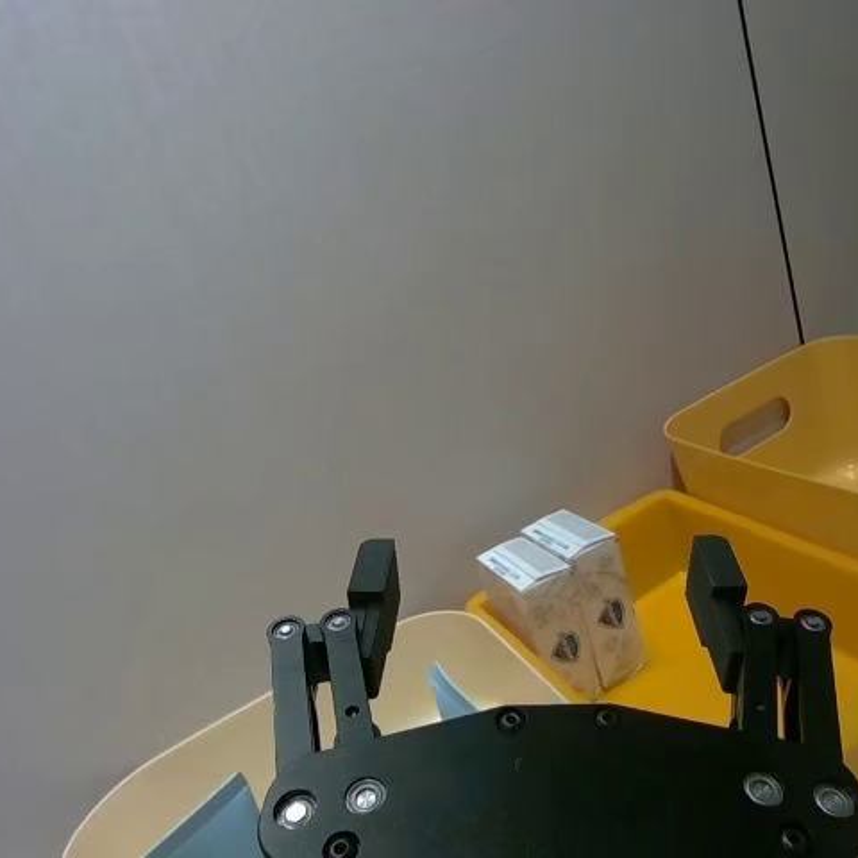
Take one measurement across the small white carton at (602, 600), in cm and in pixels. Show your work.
Real size ≈ 11.4 cm
Edge pixels: (557, 512), (639, 669)
Apparent size = √((639 − 557)² + (669 − 512)²) = 177 px
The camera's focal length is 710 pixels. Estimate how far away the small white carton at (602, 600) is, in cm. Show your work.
Depth = focal length × real size / apparent size = 710 × 11.4 / 177 = 45.7 cm
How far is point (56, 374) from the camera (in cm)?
35.0
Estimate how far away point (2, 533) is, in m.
0.351
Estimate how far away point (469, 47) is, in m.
0.416
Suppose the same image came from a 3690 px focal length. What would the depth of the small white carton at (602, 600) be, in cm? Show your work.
Depth = focal length × real size / apparent size = 3690 × 11.4 / 177 = 237.7 cm
